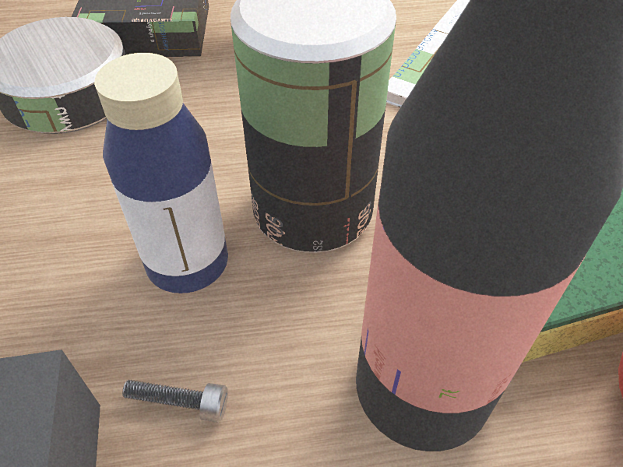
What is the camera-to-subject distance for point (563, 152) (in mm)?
121

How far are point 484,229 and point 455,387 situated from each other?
0.257ft

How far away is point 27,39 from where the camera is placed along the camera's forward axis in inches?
14.52

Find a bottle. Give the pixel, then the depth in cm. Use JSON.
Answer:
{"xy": [161, 173], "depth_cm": 22.7}

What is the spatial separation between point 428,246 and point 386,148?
0.03 m

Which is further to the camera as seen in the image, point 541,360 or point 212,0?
point 212,0

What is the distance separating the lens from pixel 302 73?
0.705 feet

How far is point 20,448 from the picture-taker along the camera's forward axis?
189 mm

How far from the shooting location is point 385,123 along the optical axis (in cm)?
37.0

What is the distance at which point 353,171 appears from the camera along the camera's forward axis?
261 millimetres

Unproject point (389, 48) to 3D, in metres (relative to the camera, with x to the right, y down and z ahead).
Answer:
(0.031, -0.073, 0.229)

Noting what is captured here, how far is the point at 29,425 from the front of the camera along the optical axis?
19.4 cm

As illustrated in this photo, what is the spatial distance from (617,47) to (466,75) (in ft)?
0.09

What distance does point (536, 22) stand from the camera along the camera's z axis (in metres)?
0.11

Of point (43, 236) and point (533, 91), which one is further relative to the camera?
point (43, 236)

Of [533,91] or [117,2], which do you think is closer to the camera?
[533,91]

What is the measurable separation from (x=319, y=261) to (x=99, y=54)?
7.62 inches

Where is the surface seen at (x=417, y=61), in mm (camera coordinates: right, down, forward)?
(73, -117, 396)
